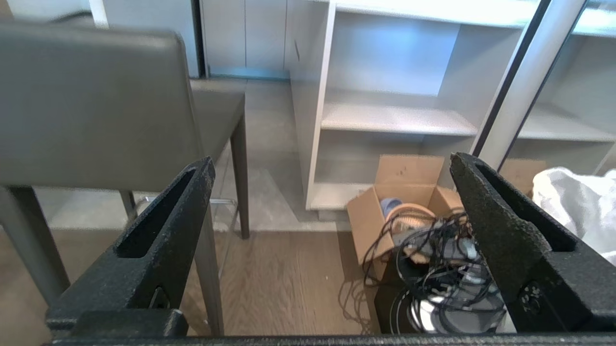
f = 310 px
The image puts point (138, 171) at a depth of 0.51 meters.
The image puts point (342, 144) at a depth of 1.44 meters.
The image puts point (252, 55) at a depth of 2.53 meters.
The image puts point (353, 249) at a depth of 1.18 meters.
